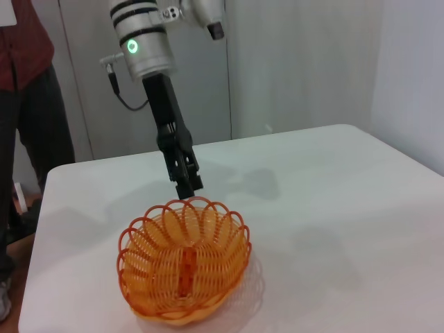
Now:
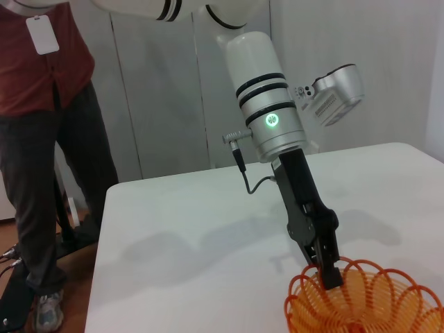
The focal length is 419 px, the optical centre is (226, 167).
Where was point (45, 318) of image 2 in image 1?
out of view
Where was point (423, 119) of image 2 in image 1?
[368, 102]
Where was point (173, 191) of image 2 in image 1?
[119, 175]
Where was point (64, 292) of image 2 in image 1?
[11, 281]
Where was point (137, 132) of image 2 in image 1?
[87, 113]
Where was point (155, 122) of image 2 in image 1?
[106, 103]
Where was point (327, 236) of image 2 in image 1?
moved
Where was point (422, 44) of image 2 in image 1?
[368, 27]
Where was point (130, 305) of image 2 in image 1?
[68, 294]
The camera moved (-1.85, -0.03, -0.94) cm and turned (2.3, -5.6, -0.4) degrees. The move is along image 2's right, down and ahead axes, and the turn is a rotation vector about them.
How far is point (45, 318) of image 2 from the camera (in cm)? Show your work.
In image 1: out of view, so can't triangulate
Estimated depth ≈ 155.5 cm
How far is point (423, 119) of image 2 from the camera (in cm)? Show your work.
In image 1: (368, 102)
Lens distortion: small
Corrected for the turn = (368, 102) rotated by (-2.3, 5.6, 0.4) degrees = (415, 118)
Parallax in x = 415 - 423 = -8 px, too small to triangulate
Estimated depth ≈ 83.7 cm
